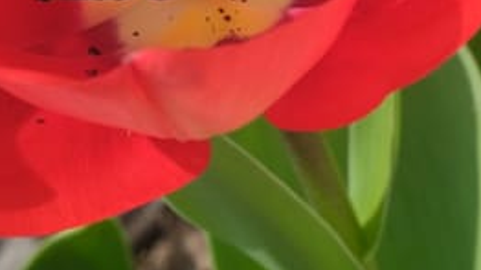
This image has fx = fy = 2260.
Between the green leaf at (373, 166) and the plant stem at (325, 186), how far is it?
2.5 centimetres
